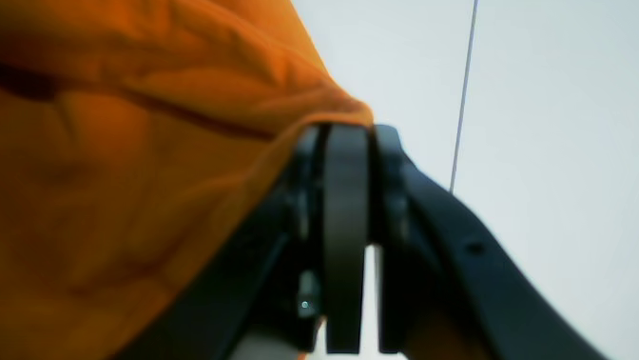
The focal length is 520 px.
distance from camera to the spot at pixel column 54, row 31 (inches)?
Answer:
7.3 in.
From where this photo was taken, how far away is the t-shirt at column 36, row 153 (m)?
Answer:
0.190 m.
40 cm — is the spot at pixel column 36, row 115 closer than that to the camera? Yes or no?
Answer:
Yes.
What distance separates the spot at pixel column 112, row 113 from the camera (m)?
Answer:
0.195 m.
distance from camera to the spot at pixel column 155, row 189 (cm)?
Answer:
18.8 cm.
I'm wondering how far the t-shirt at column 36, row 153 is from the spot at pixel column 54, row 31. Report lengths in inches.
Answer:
1.6 in.
